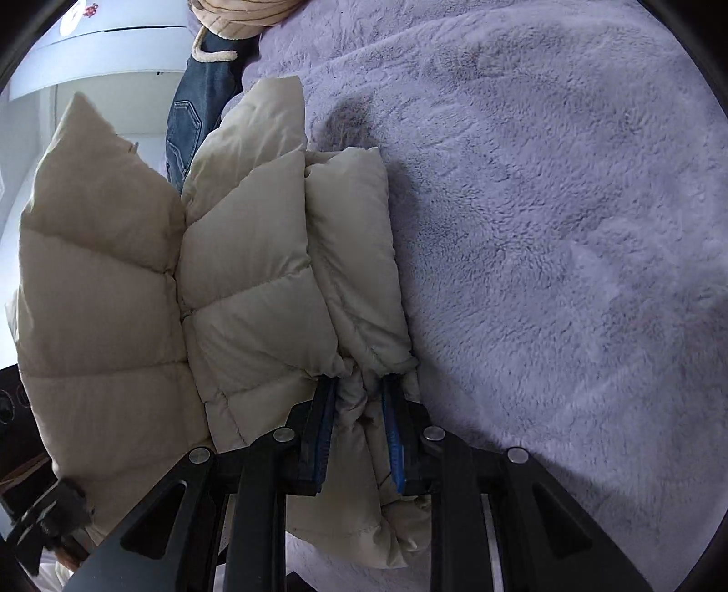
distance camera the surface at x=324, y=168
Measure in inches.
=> 3.9 in.
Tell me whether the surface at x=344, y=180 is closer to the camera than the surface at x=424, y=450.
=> No.
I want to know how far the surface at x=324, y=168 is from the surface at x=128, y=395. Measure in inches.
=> 5.3 in.
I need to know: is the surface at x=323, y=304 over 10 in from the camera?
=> No.
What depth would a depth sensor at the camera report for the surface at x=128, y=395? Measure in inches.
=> 3.7 in.
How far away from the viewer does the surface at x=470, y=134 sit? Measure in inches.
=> 3.1 in.
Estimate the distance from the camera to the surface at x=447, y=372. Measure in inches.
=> 3.8 in.
